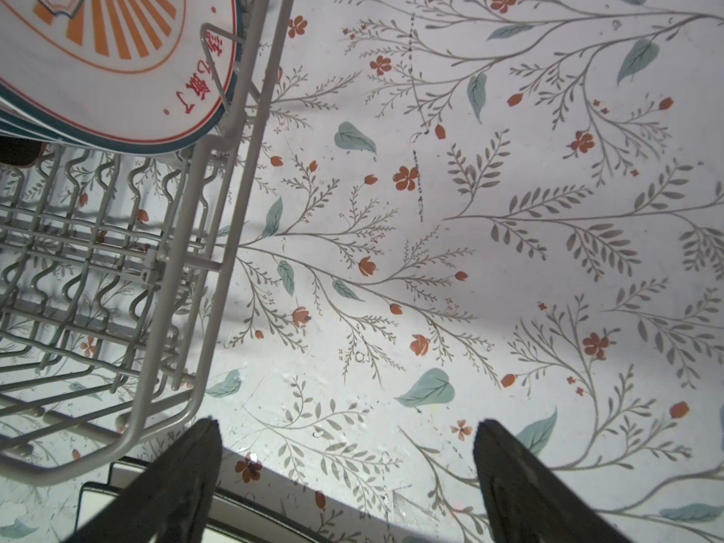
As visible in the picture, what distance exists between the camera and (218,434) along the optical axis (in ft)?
0.32

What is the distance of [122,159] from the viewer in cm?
22.7

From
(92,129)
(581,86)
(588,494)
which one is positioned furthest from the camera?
(581,86)

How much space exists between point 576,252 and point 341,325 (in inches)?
5.78

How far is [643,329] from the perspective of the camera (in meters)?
0.18

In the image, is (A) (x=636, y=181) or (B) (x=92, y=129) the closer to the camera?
(B) (x=92, y=129)

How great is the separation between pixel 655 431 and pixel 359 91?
25.8cm

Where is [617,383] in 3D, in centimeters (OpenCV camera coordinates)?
(14.0, 5.7, 17.5)

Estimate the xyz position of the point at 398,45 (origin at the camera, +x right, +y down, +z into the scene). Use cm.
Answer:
(2.5, -15.0, 21.4)

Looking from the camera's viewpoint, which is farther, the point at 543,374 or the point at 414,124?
the point at 414,124

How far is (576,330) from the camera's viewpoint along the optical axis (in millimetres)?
180

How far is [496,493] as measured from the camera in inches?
3.38

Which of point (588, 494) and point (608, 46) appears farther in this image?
point (608, 46)

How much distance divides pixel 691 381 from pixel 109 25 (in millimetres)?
356

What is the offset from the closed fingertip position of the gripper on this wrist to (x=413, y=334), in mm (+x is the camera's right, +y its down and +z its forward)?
(37, -12, 95)

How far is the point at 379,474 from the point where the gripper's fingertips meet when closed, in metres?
0.11

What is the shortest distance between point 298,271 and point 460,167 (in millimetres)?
124

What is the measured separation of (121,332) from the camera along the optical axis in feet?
0.69

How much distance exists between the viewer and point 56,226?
228mm

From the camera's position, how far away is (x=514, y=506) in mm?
79

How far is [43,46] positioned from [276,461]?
0.23 meters

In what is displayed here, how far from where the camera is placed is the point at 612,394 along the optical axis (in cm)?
17.5

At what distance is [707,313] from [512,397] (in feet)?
0.37

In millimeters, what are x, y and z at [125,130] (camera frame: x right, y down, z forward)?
(-132, -73, 161)

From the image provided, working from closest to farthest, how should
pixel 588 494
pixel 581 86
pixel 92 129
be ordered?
pixel 92 129 → pixel 588 494 → pixel 581 86

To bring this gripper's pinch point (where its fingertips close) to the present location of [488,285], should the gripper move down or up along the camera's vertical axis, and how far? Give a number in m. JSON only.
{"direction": "up", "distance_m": 0.041}

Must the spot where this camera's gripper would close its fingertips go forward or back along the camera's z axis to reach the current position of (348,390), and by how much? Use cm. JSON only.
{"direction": "forward", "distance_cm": 9.5}
